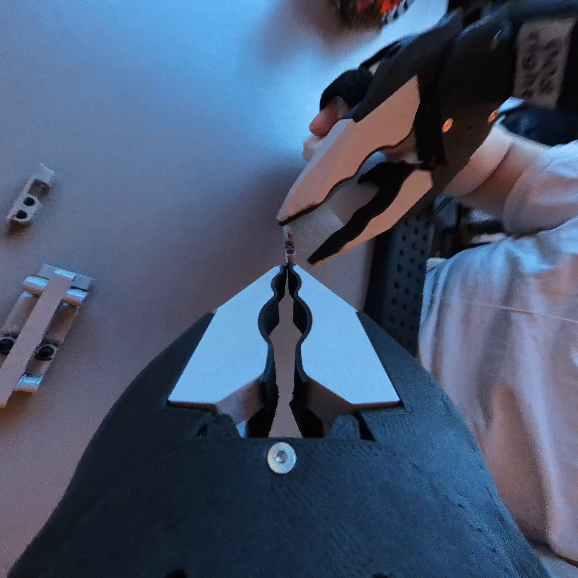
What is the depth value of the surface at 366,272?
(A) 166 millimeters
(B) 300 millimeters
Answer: (B)
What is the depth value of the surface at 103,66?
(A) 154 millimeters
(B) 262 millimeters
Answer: (A)
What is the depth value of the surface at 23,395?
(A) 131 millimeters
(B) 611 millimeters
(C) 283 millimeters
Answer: (A)
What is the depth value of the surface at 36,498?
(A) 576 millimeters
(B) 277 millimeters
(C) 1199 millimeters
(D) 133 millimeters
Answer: (D)
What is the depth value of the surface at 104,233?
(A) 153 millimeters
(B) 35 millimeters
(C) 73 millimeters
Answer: (A)
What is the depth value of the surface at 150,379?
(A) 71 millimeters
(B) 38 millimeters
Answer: (A)
